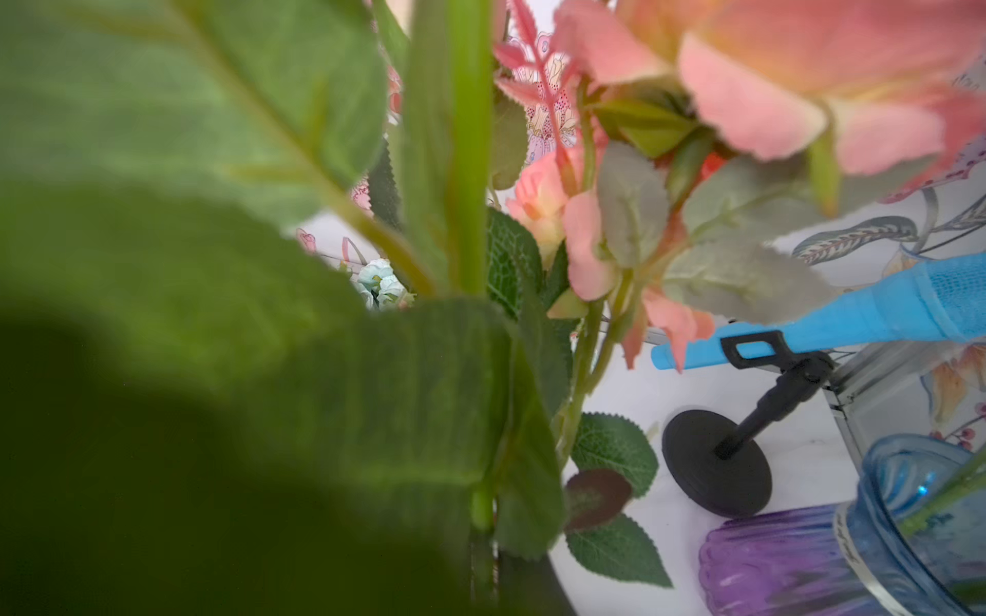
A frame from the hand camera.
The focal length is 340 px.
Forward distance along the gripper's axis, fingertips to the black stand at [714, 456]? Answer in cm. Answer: 22.2 centimeters
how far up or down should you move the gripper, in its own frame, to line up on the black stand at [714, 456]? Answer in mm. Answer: 250 millimeters down
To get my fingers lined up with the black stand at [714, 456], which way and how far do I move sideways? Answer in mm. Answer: 270 millimeters to the right
